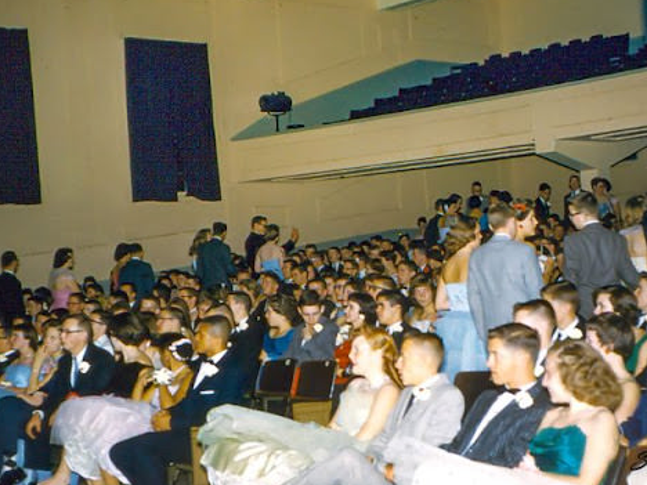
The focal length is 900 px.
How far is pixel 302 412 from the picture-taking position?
16.7ft

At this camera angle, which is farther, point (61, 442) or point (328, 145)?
point (328, 145)

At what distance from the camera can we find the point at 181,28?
45.5 feet

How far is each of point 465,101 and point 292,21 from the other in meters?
5.00

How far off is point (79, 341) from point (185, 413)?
3.88ft

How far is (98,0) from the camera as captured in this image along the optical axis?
515 inches

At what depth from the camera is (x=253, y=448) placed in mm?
4327

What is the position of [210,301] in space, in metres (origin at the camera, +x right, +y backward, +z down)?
(-0.89, -7.13, 0.47)

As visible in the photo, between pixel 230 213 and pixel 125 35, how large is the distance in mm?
3110

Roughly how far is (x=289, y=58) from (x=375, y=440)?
1167 cm

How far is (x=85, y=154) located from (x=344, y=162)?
375cm

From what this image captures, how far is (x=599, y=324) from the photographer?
4010 millimetres

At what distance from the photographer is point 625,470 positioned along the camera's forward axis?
3.42m

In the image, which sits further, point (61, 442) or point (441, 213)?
point (441, 213)

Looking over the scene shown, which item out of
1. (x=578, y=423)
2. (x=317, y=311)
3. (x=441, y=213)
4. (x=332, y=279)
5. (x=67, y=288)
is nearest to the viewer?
(x=578, y=423)

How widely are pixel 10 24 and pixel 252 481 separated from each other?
9821 mm

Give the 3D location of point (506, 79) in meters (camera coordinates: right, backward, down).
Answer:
(2.43, -11.82, -2.16)

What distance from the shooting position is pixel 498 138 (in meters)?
10.9

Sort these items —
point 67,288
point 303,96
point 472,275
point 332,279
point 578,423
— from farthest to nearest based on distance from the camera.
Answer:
point 303,96 → point 67,288 → point 332,279 → point 472,275 → point 578,423

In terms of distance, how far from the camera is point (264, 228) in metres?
10.7

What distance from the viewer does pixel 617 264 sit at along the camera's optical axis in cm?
522

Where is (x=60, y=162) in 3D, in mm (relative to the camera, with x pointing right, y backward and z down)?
(-3703, -12753, -1129)

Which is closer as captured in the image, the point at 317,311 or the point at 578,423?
the point at 578,423
